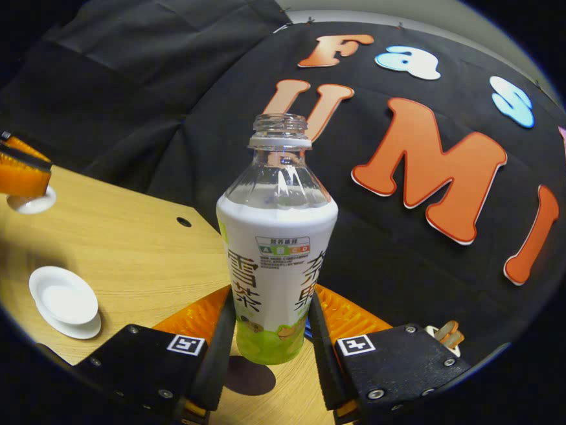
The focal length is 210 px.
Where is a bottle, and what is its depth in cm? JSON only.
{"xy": [276, 205], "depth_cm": 7.9}
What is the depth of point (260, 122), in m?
0.09
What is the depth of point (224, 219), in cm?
8.6
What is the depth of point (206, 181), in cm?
72.2
